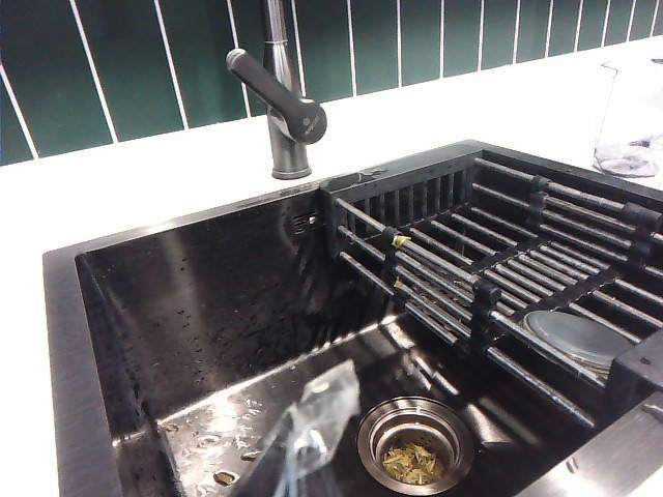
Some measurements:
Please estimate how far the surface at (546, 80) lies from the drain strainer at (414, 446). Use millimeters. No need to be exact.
659 mm

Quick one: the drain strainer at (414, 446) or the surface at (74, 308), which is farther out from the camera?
That would be the drain strainer at (414, 446).

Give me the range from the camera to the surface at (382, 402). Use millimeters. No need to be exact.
It's about 497 mm away.

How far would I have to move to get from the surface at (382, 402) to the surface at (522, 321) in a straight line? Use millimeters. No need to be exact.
~201 mm

